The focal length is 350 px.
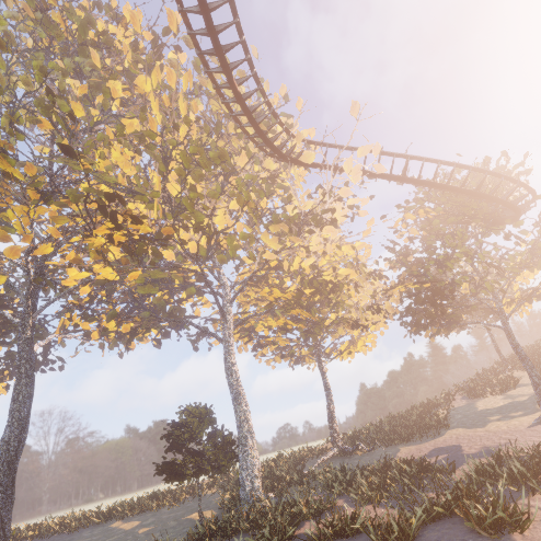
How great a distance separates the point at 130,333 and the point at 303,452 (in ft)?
59.2

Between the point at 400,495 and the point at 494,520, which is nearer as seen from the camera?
the point at 494,520

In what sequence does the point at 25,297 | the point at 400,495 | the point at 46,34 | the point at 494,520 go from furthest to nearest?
the point at 46,34 > the point at 25,297 > the point at 400,495 > the point at 494,520

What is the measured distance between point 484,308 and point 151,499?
30.6 metres

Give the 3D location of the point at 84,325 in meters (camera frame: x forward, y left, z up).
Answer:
(24.35, 12.57, -3.86)

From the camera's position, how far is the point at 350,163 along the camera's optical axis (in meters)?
22.7

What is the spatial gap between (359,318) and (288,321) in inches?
274

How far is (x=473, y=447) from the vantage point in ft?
65.8

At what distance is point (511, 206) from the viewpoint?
21454mm

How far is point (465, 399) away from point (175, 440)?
27.7m

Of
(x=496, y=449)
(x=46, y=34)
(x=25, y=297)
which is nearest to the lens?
(x=496, y=449)

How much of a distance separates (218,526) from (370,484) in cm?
847

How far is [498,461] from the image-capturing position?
16.2m

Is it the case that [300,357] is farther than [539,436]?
Yes

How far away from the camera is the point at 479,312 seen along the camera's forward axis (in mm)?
37578

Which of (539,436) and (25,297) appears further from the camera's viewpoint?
(25,297)

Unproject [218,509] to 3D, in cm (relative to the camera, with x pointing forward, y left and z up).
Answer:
(2125, 324, -1507)

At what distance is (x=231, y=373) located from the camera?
934 inches

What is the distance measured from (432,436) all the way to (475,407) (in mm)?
7669

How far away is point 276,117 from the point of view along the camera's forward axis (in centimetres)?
2117

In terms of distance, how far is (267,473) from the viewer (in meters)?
24.7

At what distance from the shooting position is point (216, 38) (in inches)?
619

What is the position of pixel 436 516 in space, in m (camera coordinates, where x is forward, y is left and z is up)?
(11.74, -5.97, -8.85)
